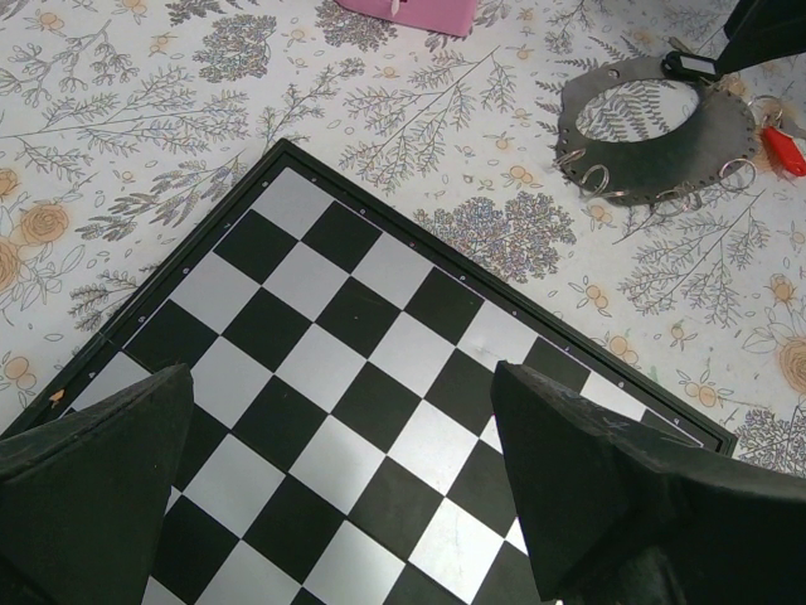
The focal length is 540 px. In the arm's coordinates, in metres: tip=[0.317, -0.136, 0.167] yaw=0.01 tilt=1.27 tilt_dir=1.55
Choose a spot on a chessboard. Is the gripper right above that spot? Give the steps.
Chessboard: at (339, 328)
Going straight down, the gripper lands at: (317, 447)
Error right in the image ≈ 0.011 m
Error up in the image ≈ 0.064 m
Image right, in the arm's axes = (cos(yaw), sin(yaw)) = (cos(0.01), sin(0.01)) = (1.000, 0.010)
Image up, in the arm's axes = (-sin(yaw), cos(yaw)) = (-0.010, 1.000)
Move = error right × image right + error up × image up = 0.011 × (1.000, 0.010) + 0.064 × (-0.010, 1.000) = (0.010, 0.064) m
Target = tip + move = (0.317, -0.136) + (0.010, 0.064) = (0.327, -0.072) m
Distance to move = √(0.010² + 0.064²) = 0.065 m
Lined up (within 0.02 m)? 0.065 ≥ 0.02, so no
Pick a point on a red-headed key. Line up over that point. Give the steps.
Red-headed key: at (780, 144)
Going straight down, the gripper lands at: (317, 447)
Error right in the image ≈ 0.342 m
Error up in the image ≈ 0.227 m
Image right, in the arm's axes = (cos(yaw), sin(yaw)) = (cos(0.01), sin(0.01)) = (1.000, 0.010)
Image up, in the arm's axes = (-sin(yaw), cos(yaw)) = (-0.010, 1.000)
Move = error right × image right + error up × image up = 0.342 × (1.000, 0.010) + 0.227 × (-0.010, 1.000) = (0.340, 0.230) m
Target = tip + move = (0.317, -0.136) + (0.340, 0.230) = (0.657, 0.094) m
Distance to move = √(0.340² + 0.230²) = 0.410 m
Lined up before the move (within 0.02 m)? 0.410 ≥ 0.02, so no
